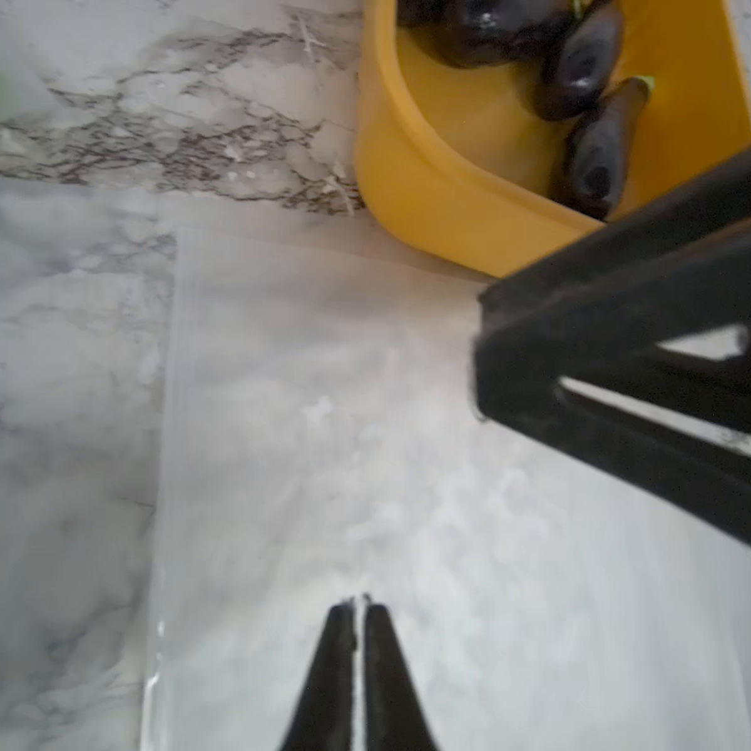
Moving sideways, through which edge could the dark purple eggplant at <490, 32> leave the frame only after the longer trip: right or left?
Answer:
left
To hide the dark purple eggplant at <490, 32>, which half of the photo should you cover, the left or right?
Answer:
right
